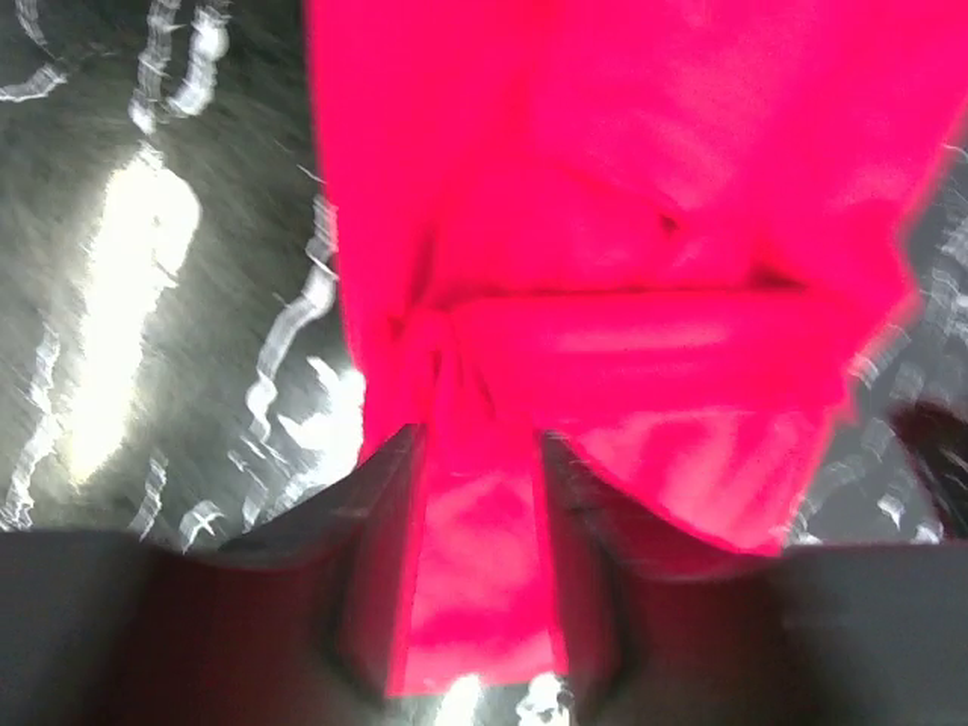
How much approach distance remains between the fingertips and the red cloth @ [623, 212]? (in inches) Approx. 2.9 in.
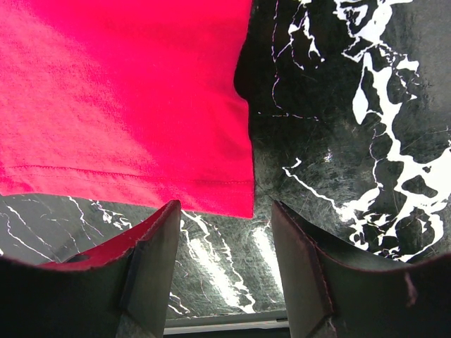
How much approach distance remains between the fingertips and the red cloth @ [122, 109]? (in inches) Approx. 1.5 in.
